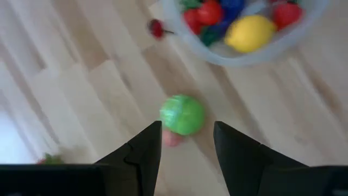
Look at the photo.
Is my end effector aligned on the green ball @ <182, 113> inside 10 millimetres? (yes/no) Answer: no
How much farther forward along the gripper's pointing direction is the green ball @ <182, 113> than the fingertips? Answer: 91 millimetres
